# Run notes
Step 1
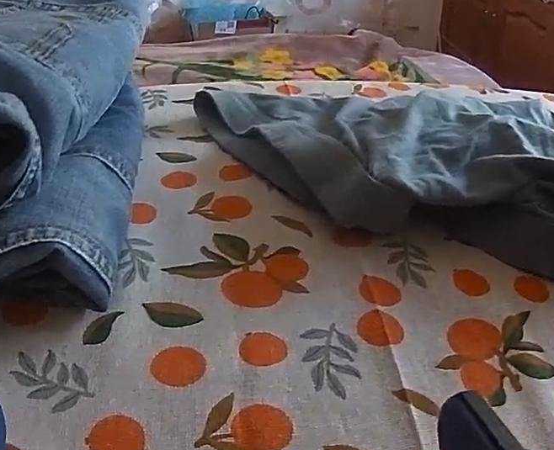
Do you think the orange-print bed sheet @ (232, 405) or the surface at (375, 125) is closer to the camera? the orange-print bed sheet @ (232, 405)
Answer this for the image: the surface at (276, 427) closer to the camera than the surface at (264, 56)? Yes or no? yes
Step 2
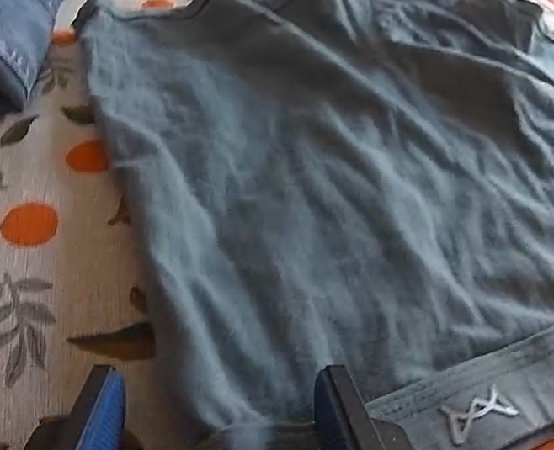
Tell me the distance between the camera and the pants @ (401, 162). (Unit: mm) 196 mm
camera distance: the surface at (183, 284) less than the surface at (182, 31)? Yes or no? yes
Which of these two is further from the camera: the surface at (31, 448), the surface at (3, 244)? the surface at (3, 244)
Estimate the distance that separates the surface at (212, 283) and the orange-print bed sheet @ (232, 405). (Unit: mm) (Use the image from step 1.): 66 mm
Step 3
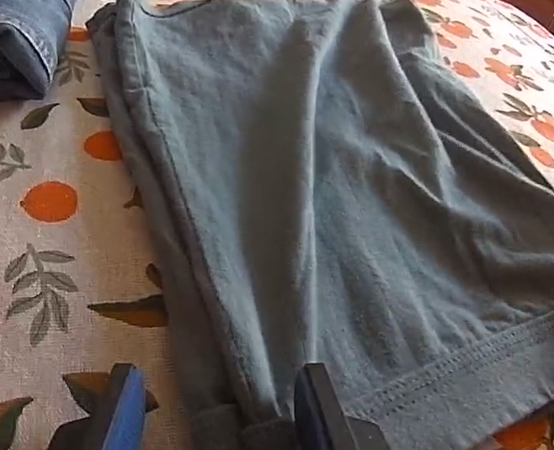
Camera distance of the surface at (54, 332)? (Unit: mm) 137 mm
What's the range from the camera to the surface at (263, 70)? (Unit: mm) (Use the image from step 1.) 1215 mm
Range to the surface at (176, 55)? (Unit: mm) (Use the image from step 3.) 235 mm
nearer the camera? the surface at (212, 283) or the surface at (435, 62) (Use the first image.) the surface at (212, 283)
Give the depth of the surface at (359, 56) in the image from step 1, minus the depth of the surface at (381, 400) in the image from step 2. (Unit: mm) 1245 mm
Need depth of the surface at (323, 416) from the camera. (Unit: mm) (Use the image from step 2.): 107 mm
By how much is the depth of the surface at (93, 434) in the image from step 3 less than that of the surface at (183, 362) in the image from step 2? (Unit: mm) 37 mm
